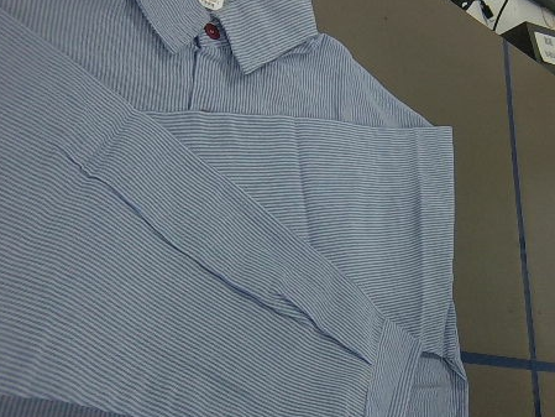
Work out whether the surface at (x=36, y=167) or the surface at (x=380, y=180) is the more distant one. Use a full sentence.
Seen from the camera, of the surface at (x=36, y=167) and the surface at (x=380, y=180) the further one is the surface at (x=380, y=180).

Depth reading at the surface at (x=485, y=415)? Use a full sentence.
The distance from the camera to the surface at (x=485, y=415) is 51.1 cm.

Answer this for the image: the surface at (x=197, y=399) closer to the camera than the surface at (x=455, y=384)? (yes/no)
yes

Could you work out the distance between the surface at (x=36, y=167) and the surface at (x=315, y=37)? Use a full sentence.
The surface at (x=36, y=167) and the surface at (x=315, y=37) sit about 26.3 cm from each other.

Report the depth value at the surface at (x=315, y=37). Use a full sentence.
The surface at (x=315, y=37) is at a depth of 49.0 cm.

